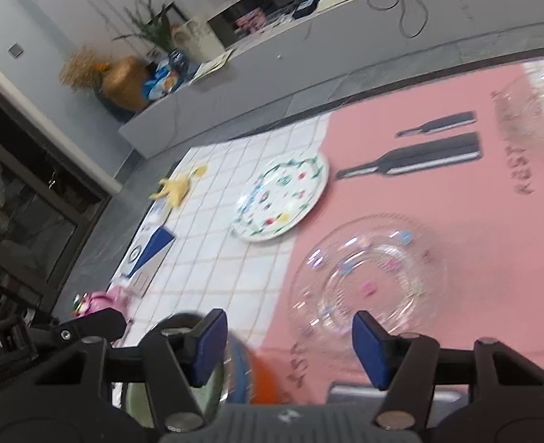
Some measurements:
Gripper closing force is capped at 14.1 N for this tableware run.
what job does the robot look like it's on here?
It looks like setting or clearing a table, though the exact step isn't clear.
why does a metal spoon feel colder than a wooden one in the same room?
Metal conducts heat away from your hand faster than wood does.
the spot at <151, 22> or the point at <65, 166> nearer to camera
Between the spot at <151, 22> and the point at <65, 166>, the one that comes first in depth is the spot at <151, 22>.
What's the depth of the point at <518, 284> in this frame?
The distance between the lens and the point at <518, 284> is 0.23 m.
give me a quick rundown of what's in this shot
A tilted view of a table with a pink mat, a clear plate, a small white patterned plate, dark utensils and a cup, with black gripper parts along the bottom edge.
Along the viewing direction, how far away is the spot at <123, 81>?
Seen from the camera, the spot at <123, 81> lies at a depth of 1.87 m.
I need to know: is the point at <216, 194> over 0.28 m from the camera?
Yes.
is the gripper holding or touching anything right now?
Nothing that I can see
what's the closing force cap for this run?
14.1 N
